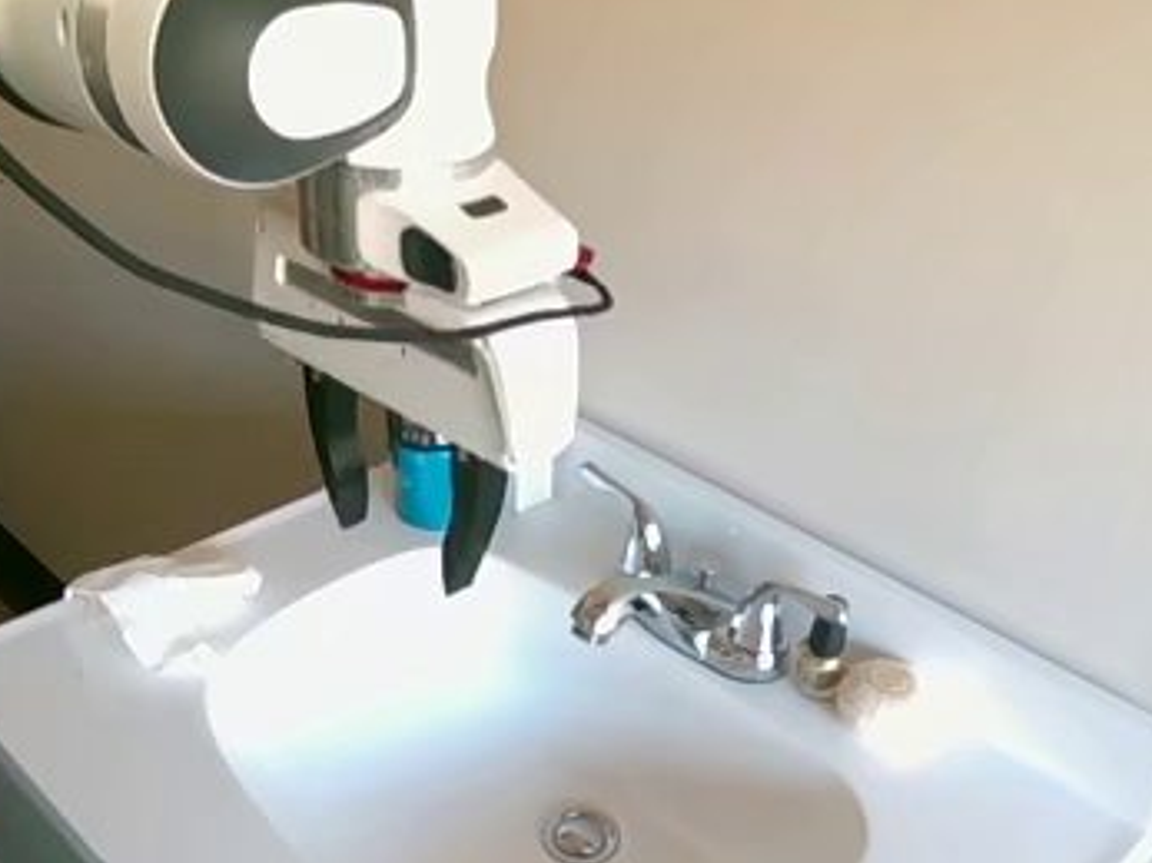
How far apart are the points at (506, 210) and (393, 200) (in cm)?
4.8
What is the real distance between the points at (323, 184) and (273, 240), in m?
0.098
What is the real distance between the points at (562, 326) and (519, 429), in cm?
4.8
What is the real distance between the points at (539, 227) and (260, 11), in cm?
15.4
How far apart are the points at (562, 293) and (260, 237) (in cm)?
17.6
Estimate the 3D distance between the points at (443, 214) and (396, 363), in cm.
8.7
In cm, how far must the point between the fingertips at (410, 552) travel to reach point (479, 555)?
5.5
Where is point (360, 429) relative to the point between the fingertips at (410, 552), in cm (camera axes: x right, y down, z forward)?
-2.5, -6.5, -0.7
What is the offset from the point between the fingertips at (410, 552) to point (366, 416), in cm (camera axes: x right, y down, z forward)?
-2.2, -7.1, -0.8
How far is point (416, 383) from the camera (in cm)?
59.7
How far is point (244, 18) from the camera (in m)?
0.432
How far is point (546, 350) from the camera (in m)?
0.551
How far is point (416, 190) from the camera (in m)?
0.539
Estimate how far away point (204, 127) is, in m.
0.448
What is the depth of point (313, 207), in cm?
55.8
